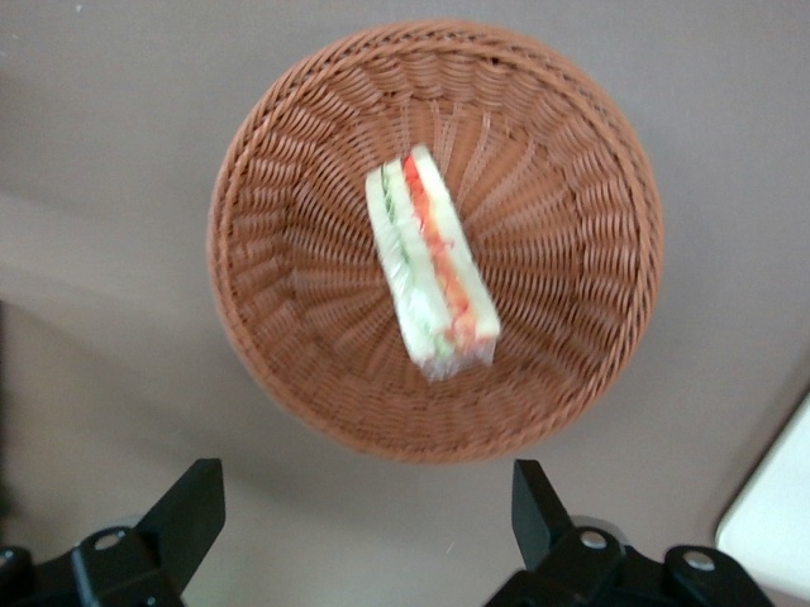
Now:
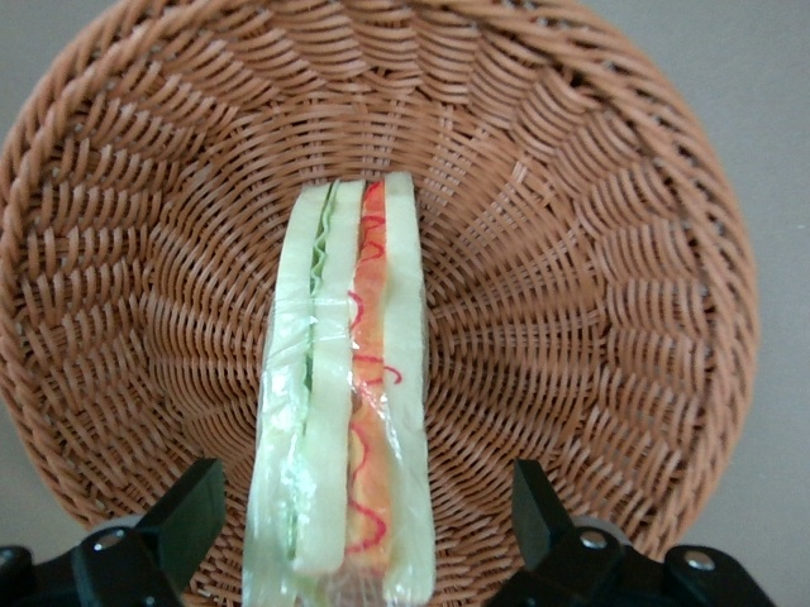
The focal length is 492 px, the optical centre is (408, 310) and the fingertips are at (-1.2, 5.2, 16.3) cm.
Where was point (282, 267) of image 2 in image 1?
[371, 216]
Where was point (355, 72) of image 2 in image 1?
[375, 100]
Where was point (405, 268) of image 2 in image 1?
[438, 193]
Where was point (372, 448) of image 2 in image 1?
[450, 276]
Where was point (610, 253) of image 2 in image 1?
[556, 150]
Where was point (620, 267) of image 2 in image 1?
[565, 156]
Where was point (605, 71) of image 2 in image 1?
[508, 52]
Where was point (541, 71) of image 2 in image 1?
[474, 64]
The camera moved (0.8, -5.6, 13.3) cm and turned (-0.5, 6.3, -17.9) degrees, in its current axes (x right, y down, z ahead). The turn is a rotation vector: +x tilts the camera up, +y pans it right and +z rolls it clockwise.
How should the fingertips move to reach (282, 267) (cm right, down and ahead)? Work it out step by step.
Same point in image 1: (371, 216)
Lens distortion: small
Corrected for the turn = (371, 216) rotated by (0.5, -6.3, 17.9) degrees = (349, 195)
Shift in y = 195 - 267 = -72 px
Pixels from centre = 195 - 310 = -115 px
Depth = (focal length · move down - pixels from centre · move ahead) / shift = (492 · (-5.6) - (-115) · 13.3) / (-72) = (-2755.2 - (-1529.5)) / (-72) = -1225.7 / (-72) = 17.0 cm
Right of the camera = (x - centre x) · depth / focal length = (282 - 408) · 17.0 / 492 = -4.4 cm
Down from the camera = (y - centre y) · depth / focal length = (267 - 310) · 17.0 / 492 = -1.5 cm
From the fingertips = (right, down, depth) - fingertips = (-4.4, -1.5, 17.0) - (-1.2, 5.2, 16.3) = (-3.2, -6.7, 0.7) cm
Between the fingers? no
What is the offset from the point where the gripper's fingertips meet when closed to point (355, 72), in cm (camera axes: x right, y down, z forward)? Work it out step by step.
Same point in image 1: (375, 100)
Lens distortion: small
Corrected for the turn = (375, 100) rotated by (0.5, -6.3, 17.9) degrees = (389, 85)
Shift in x = 389 - 355 = 34 px
Pixels from centre = 389 - 408 = -19 px
Depth = (focal length · move right - pixels from centre · move ahead) / shift = (492 · 0.8 - (-19) · 13.3) / 34 = (393.6 - (-252.7)) / 34 = 646.3 / 34 = 19.0 cm
Right of the camera = (x - centre x) · depth / focal length = (355 - 408) · 19.0 / 492 = -2.0 cm
Down from the camera = (y - centre y) · depth / focal length = (72 - 310) · 19.0 / 492 = -9.2 cm
From the fingertips = (right, down, depth) - fingertips = (-2.0, -9.2, 19.0) - (-1.2, 5.2, 16.3) = (-0.8, -14.4, 2.7) cm
Between the fingers? no
